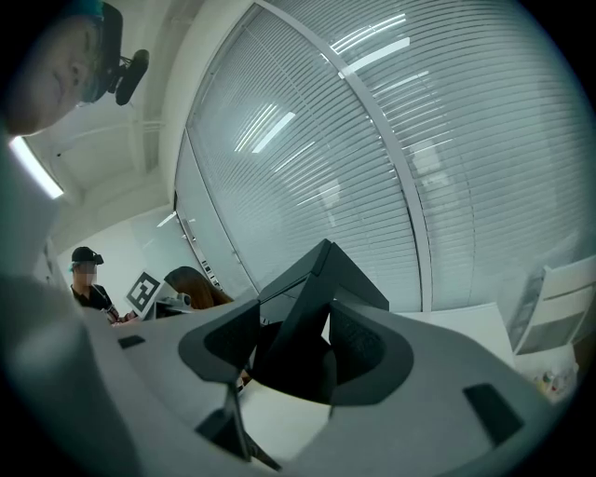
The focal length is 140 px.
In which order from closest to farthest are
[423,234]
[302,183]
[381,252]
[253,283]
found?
[423,234]
[381,252]
[302,183]
[253,283]

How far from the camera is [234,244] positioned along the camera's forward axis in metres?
1.080

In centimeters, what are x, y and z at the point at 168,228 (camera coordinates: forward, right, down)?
(239.9, -281.8, -16.8)

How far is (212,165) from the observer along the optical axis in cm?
85.1

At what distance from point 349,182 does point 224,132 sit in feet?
2.561

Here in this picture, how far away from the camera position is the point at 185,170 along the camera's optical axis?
1209 millimetres

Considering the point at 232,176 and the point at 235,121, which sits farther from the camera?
the point at 232,176

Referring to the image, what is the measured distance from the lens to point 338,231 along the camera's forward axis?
52.8 cm

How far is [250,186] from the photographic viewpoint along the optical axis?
2.342 feet

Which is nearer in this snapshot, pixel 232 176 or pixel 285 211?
pixel 285 211

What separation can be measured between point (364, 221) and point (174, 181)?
255.7 cm

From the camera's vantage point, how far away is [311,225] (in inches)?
23.34

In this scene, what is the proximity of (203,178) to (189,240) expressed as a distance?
2313mm

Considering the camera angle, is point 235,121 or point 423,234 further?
point 235,121

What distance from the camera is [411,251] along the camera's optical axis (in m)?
0.392

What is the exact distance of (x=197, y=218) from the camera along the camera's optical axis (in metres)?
1.428

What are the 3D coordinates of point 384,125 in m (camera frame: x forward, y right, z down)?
(0.295, 0.238, -0.309)

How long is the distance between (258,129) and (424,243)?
78.1 centimetres

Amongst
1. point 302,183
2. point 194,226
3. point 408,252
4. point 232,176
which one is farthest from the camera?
point 194,226

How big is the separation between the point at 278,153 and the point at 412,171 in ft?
1.605

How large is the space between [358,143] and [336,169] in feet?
0.357

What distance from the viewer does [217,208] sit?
1022 mm

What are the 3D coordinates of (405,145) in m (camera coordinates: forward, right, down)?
(0.289, 0.292, -0.248)
